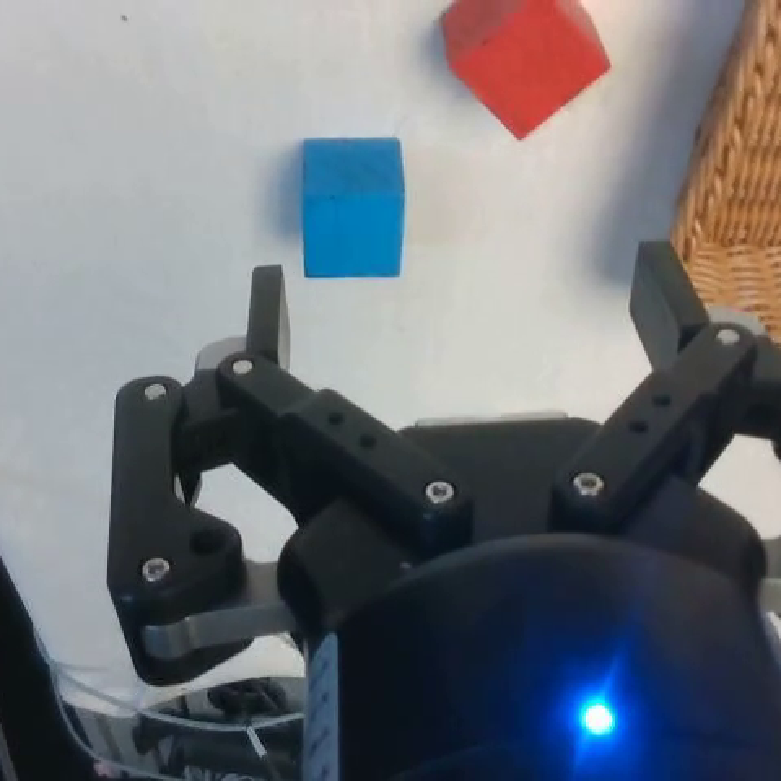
### From this photo, how wide is the blue block @ (352, 205), in centimetres?
4.9 centimeters

### distance from the red block @ (526, 56) to the basket @ (775, 163), in centimetres?
15.8 centimeters

### What is the distance between the camera and the basket @ (775, 163), in centimetres?
48.8 centimeters

### Estimate how far from the lens the red block @ (526, 56) is. (in centimetres)
41.3 centimeters

